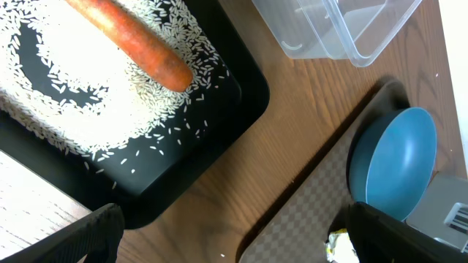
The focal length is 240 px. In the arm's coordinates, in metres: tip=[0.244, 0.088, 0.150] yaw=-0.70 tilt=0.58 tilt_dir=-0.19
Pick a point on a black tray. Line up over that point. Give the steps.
Black tray: pixel (145, 196)
Spot straight below the gripper: (154, 139)
Offset right in the image ≈ -0.013 m
Offset up in the image ≈ -0.055 m
Image right, in the arm's axes = (cos(yaw), sin(yaw)) = (cos(-0.70), sin(-0.70)) = (0.765, -0.644)
Image up, in the arm's axes = (-sin(yaw), cos(yaw)) = (0.644, 0.765)
Move = offset right · image right + offset up · image up = -0.013 · (0.765, -0.644) + (-0.055) · (0.644, 0.765) = (-0.045, -0.034) m
Goal = tip + move = (0.244, 0.088) + (-0.045, -0.034) = (0.199, 0.054) m
Distance to move = √((-0.045)² + (-0.034)²) = 0.056 m
Lined up before moving (within 0.02 m)? 0.056 ≥ 0.02, so no
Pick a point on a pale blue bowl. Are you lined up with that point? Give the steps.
Pale blue bowl: pixel (393, 154)
Spot straight below the gripper: (154, 139)
Offset right in the image ≈ 0.414 m
Offset up in the image ≈ -0.067 m
Image right, in the arm's axes = (cos(yaw), sin(yaw)) = (cos(-0.70), sin(-0.70)) = (0.765, -0.644)
Image up, in the arm's axes = (-sin(yaw), cos(yaw)) = (0.644, 0.765)
Move = offset right · image right + offset up · image up = 0.414 · (0.765, -0.644) + (-0.067) · (0.644, 0.765) = (0.274, -0.318) m
Goal = tip + move = (0.244, 0.088) + (0.274, -0.318) = (0.518, -0.230) m
Distance to move = √(0.274² + (-0.318)²) = 0.420 m
Lined up (within 0.02 m)? 0.420 ≥ 0.02, so no
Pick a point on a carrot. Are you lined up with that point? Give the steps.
Carrot: pixel (124, 29)
Spot straight below the gripper: (154, 139)
Offset right in the image ≈ -0.023 m
Offset up in the image ≈ 0.093 m
Image right, in the arm's axes = (cos(yaw), sin(yaw)) = (cos(-0.70), sin(-0.70)) = (0.765, -0.644)
Image up, in the arm's axes = (-sin(yaw), cos(yaw)) = (0.644, 0.765)
Move = offset right · image right + offset up · image up = -0.023 · (0.765, -0.644) + 0.093 · (0.644, 0.765) = (0.042, 0.086) m
Goal = tip + move = (0.244, 0.088) + (0.042, 0.086) = (0.286, 0.174) m
Distance to move = √(0.042² + 0.086²) = 0.096 m
Lined up (within 0.02 m)? 0.096 ≥ 0.02, so no
